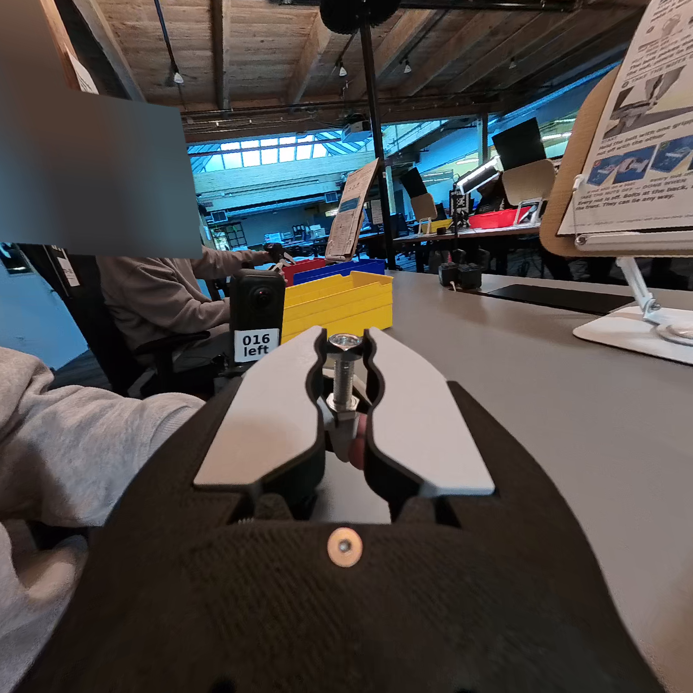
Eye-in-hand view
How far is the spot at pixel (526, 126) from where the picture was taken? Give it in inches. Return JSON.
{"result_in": 63.5}
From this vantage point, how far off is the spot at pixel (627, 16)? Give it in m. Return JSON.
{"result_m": 4.483}
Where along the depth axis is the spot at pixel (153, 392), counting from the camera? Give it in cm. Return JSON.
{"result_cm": 104.8}
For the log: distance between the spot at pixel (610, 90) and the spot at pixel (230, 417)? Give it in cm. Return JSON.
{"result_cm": 57.7}
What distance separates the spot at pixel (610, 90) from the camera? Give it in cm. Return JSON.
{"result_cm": 36.6}
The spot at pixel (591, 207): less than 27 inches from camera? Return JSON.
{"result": true}
